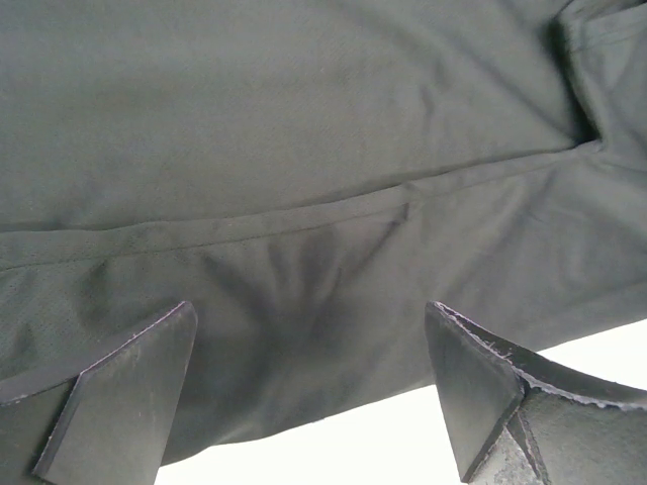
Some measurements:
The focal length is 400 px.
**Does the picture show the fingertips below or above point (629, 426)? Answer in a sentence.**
In the picture, the fingertips are above point (629, 426).

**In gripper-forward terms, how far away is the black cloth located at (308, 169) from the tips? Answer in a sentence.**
The black cloth located at (308, 169) lies ahead of the gripper tips, along the gripper axis, by 2.7 inches.

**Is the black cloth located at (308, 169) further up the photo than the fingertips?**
Yes.

